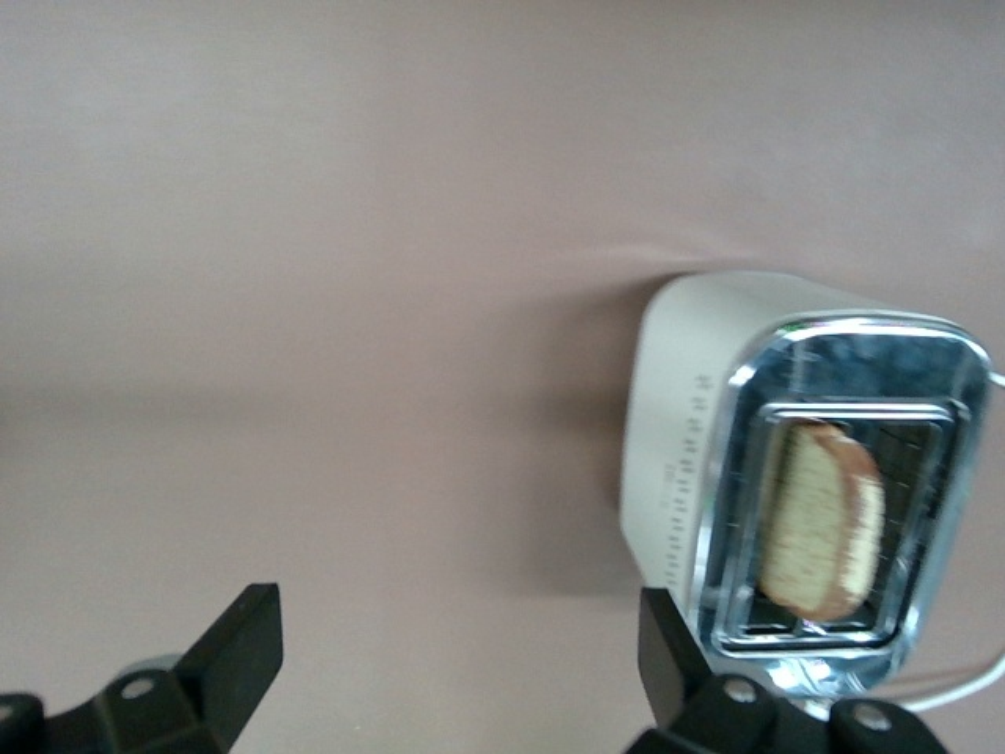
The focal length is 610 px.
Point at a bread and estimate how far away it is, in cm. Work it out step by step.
Position in the image: (817, 523)
Endpoints: (809, 619), (837, 428)
Size in the image = √((837 − 809)² + (619 − 428)²) = 193 px
Real size ≈ 10.6 cm
Depth = focal length × real size ÷ size in the image = 610 × 10.6 ÷ 193 = 33.5 cm
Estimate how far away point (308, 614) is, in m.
0.54
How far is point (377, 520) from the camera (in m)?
0.52
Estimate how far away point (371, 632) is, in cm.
55.2
